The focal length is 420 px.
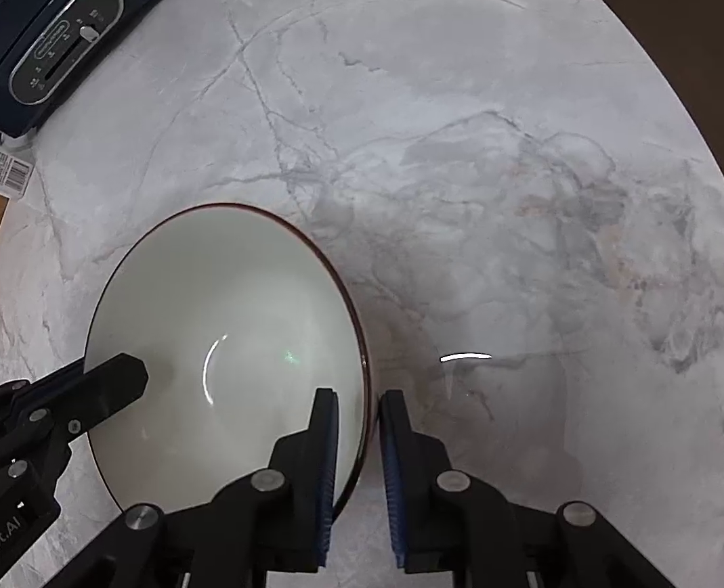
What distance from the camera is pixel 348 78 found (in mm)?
191

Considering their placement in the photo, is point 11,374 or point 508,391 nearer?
point 508,391

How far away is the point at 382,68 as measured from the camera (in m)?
0.185

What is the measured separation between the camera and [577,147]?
0.145 meters

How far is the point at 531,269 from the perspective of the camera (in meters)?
0.142

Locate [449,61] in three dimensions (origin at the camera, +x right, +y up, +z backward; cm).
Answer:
(4.2, 11.1, -17.4)

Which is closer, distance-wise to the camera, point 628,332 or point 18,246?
point 628,332

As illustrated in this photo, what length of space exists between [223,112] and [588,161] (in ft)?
0.637

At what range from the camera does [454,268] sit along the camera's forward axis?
152mm

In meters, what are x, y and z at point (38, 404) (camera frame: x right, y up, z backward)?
(-0.115, -0.039, -0.111)

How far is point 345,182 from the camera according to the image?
6.94 inches

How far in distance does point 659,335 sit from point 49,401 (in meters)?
0.218

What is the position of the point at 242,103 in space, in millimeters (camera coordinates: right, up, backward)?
(-68, 109, -213)

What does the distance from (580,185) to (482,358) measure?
78 millimetres

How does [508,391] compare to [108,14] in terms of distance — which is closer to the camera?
[508,391]

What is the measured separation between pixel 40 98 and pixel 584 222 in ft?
1.520

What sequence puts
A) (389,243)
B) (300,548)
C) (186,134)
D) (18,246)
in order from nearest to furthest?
(300,548), (389,243), (186,134), (18,246)

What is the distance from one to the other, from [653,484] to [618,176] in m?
0.117

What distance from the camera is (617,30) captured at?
147 millimetres

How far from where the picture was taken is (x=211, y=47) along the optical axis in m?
0.243

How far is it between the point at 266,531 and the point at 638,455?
12.6 cm

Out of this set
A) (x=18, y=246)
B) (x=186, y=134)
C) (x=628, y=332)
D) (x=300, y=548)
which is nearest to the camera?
(x=300, y=548)

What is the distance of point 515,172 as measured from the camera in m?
0.152
